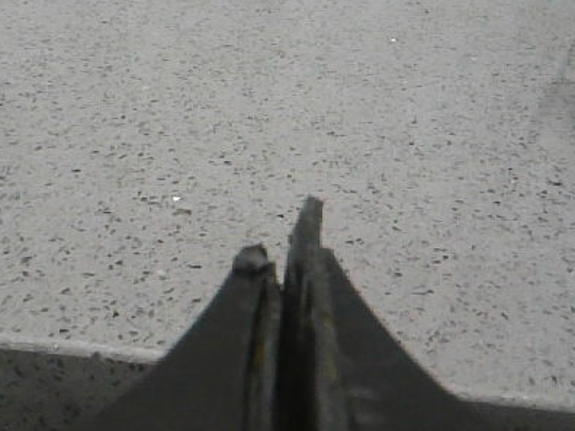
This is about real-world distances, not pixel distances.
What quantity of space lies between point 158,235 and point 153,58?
13.8cm

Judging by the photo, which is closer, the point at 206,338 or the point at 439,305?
the point at 206,338

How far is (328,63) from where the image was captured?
1.167ft

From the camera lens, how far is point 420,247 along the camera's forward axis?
238 mm

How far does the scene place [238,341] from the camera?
86mm

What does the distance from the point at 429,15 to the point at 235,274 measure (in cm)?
36.2

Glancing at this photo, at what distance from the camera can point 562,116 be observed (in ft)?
1.08

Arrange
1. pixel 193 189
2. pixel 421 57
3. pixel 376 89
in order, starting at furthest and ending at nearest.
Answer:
pixel 421 57 → pixel 376 89 → pixel 193 189

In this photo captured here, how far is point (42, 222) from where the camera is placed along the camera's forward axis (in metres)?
0.23

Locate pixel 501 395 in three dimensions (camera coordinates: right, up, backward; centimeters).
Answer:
(5.5, -4.6, -19.1)

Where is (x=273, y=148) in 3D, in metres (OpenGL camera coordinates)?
(-0.005, 0.026, -0.281)

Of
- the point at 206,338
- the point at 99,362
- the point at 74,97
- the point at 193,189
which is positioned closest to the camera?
the point at 206,338

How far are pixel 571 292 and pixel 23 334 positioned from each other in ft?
0.53

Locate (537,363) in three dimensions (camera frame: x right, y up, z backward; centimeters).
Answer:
(6.8, -4.0, -20.1)

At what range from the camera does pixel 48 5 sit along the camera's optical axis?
1.258 ft

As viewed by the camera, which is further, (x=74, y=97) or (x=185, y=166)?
(x=74, y=97)

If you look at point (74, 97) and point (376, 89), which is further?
point (376, 89)

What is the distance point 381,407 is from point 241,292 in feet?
0.11

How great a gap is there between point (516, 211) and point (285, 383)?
179 mm

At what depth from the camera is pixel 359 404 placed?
7.4 centimetres

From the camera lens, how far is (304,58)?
14.08 inches

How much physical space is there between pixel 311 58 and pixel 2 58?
148mm

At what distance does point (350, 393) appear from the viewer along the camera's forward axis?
0.250 ft
